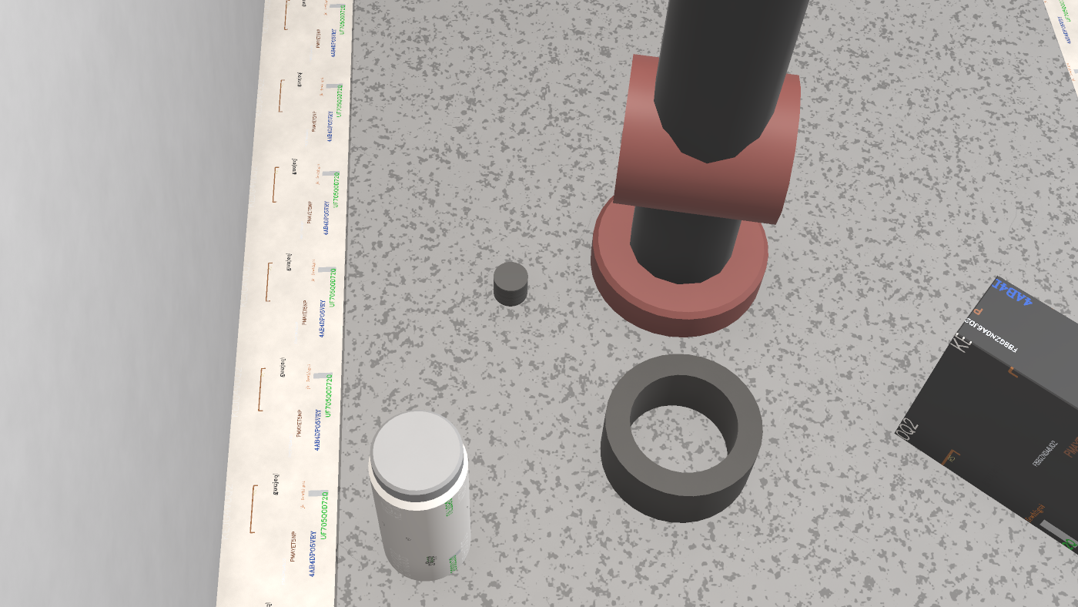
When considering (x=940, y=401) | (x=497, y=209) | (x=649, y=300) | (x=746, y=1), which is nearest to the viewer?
(x=746, y=1)

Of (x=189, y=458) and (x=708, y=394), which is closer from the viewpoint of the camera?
(x=708, y=394)

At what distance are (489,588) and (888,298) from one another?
15.45 inches

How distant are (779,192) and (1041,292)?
0.30 m

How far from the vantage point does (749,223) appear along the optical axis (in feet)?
3.28

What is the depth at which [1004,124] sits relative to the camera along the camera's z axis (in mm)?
1107

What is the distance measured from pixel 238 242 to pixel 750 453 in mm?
1370

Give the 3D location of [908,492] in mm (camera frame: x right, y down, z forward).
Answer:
(268, 137, 923)

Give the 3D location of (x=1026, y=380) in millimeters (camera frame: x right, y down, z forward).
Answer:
(308, 49, 808)

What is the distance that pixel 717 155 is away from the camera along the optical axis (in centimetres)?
83.0

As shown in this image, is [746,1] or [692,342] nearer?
[746,1]

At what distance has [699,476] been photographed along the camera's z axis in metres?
0.87

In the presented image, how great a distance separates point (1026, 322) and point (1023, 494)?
0.14 metres

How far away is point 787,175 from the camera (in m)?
0.83

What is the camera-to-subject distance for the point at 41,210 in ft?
3.67

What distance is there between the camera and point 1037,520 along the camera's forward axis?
90.4 centimetres

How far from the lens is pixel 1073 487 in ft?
2.79
